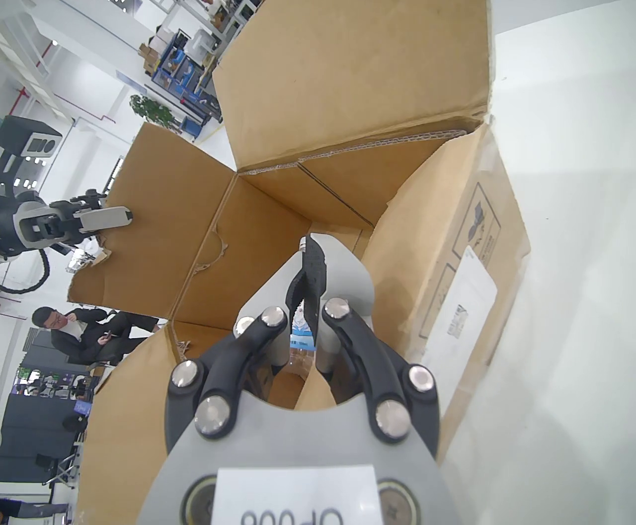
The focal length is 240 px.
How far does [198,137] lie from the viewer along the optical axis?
5381 mm

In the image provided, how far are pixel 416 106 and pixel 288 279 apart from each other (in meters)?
0.114

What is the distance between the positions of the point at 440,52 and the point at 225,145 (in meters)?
4.321

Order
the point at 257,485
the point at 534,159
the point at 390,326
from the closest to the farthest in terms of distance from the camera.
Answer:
1. the point at 257,485
2. the point at 390,326
3. the point at 534,159

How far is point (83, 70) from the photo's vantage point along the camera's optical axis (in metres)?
4.482

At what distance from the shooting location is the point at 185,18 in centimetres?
411.4

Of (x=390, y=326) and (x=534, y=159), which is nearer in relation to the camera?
(x=390, y=326)

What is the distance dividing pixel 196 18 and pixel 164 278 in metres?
5.622

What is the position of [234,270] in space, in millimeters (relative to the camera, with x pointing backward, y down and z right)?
(-361, 30, -117)

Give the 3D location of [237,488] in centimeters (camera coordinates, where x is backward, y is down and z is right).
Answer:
(-4.3, 4.6, -1.4)

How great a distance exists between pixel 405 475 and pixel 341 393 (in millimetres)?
38

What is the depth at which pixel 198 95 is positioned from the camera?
4.515m

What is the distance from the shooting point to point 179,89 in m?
4.575

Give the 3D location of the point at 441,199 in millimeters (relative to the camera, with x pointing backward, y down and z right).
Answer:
(-112, -25, 62)

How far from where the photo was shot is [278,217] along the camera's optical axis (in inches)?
14.98

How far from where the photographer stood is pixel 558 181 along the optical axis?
19.0 centimetres

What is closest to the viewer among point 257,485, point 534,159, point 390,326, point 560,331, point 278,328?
point 257,485

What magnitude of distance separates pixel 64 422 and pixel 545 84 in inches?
232.42

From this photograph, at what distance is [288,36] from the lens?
0.174m

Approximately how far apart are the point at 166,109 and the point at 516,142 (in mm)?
6544

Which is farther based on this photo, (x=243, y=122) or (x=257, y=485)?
(x=243, y=122)

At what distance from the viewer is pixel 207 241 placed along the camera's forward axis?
0.329 meters

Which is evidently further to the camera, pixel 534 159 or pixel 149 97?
pixel 149 97
